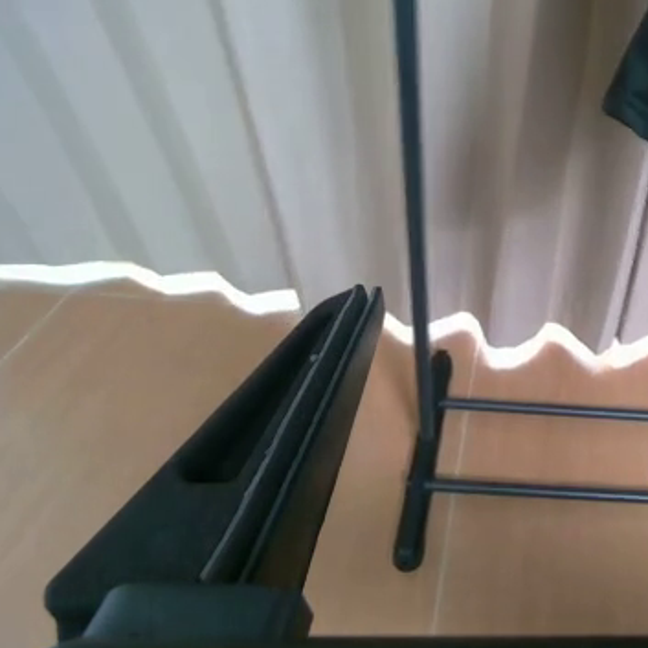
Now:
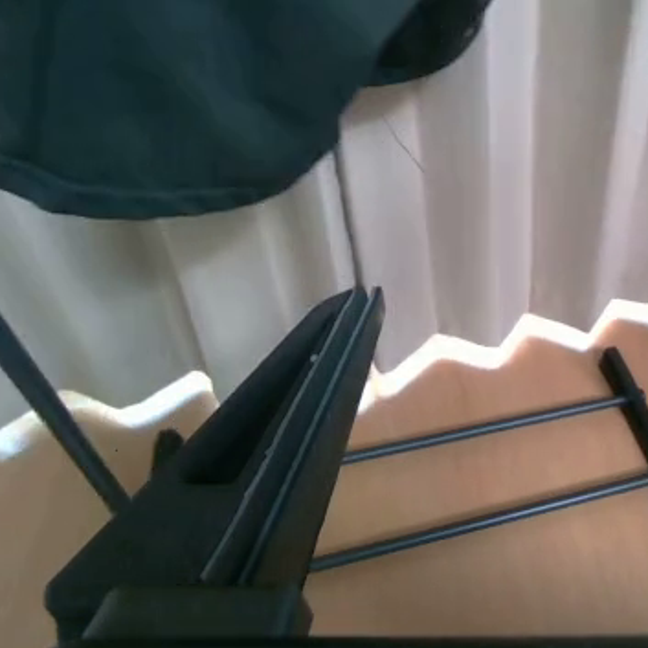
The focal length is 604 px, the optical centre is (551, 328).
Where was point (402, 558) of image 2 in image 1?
[623, 509]
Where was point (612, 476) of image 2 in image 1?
out of view
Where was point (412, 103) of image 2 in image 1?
out of view
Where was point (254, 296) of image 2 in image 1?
[542, 252]
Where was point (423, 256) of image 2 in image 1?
out of view
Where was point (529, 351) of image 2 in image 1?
out of view
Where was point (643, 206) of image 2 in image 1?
out of view
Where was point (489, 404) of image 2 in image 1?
out of view
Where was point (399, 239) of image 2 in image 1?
out of view
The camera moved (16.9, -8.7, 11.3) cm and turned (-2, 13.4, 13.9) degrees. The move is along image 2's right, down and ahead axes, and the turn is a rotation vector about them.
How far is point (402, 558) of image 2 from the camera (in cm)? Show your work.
Match in image 1: (623, 509)
Lens distortion: small
With the camera's turn undone = (623, 509) rotated by (2, -13.4, -13.9) degrees = (521, 480)
Parallax in x = 521 - 402 = 119 px
Pixels from centre = 521 - 551 = -30 px
Depth = (focal length · move right - pixels from centre · move ahead) / parallax = (604 · 16.9 - (-30) · 11.3) / 119 = (10207.6 - (-339)) / 119 = 10546.6 / 119 = 88.6 cm
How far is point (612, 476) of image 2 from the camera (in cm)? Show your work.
Match in image 1: out of view, so can't triangulate
Depth ≈ 101.2 cm
